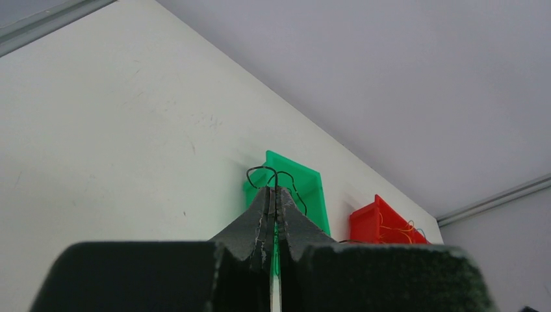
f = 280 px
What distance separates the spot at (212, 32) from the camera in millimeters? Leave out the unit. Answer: 668
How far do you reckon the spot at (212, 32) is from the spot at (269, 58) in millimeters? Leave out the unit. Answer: 150
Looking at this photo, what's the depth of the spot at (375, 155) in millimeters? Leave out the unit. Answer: 853
